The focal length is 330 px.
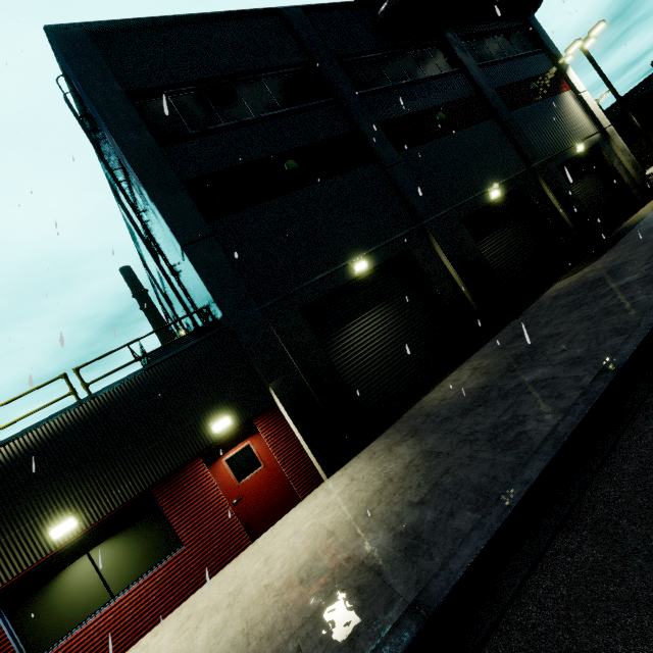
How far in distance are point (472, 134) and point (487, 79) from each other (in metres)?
4.25

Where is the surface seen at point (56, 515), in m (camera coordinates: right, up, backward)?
(-5.66, -3.97, -6.84)

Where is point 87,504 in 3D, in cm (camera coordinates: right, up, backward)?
(-517, -385, -705)

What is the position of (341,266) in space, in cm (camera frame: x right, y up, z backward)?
(47, 191, -1044)

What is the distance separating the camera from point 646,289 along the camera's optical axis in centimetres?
792

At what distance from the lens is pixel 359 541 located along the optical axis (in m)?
5.40

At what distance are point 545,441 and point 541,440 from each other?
0.40ft

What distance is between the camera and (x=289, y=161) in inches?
431

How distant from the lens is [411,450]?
24.1ft

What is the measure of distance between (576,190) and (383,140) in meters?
11.9

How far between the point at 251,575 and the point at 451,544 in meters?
4.32

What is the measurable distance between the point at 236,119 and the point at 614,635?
45.2 ft

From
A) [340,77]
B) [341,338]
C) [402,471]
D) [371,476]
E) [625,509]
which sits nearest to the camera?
[625,509]

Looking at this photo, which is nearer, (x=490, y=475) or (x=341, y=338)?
(x=490, y=475)

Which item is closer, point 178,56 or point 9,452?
point 9,452

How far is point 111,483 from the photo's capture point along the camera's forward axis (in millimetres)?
7289

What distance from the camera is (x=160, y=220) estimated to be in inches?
374

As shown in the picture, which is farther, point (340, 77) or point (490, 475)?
point (340, 77)

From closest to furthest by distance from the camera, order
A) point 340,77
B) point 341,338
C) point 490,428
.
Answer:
point 490,428 → point 341,338 → point 340,77

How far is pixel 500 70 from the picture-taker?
17109mm

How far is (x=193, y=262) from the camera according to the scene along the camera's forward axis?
8953 mm

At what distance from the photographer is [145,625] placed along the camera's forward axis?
6855 millimetres

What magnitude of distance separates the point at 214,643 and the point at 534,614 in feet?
15.8
